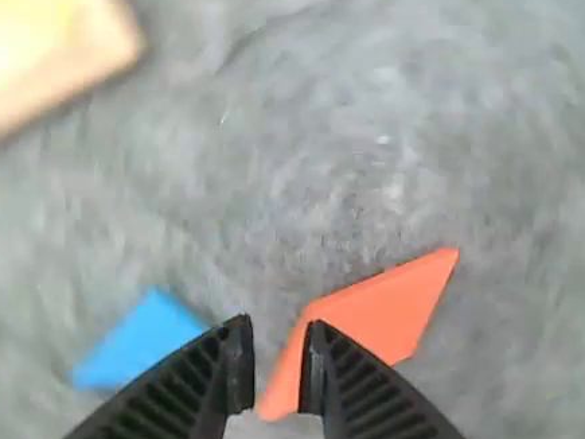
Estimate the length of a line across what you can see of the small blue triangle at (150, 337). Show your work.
Physical size ≈ 3.2 cm
Edges: (102, 388), (182, 305)
Apparent size = √((182 - 102)² + (388 - 305)²) = 115 px
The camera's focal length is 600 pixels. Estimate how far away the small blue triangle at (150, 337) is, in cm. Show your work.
Distance from the camera = focal length · physical size / apparent size = 600 · 3.2 / 115 = 16.7 cm
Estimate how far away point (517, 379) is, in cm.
19.7
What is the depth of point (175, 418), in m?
0.098
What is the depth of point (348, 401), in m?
0.106
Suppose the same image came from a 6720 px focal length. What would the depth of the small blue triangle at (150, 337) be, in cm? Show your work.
Distance from the camera = focal length · physical size / apparent size = 6720 · 3.2 / 115 = 187.0 cm
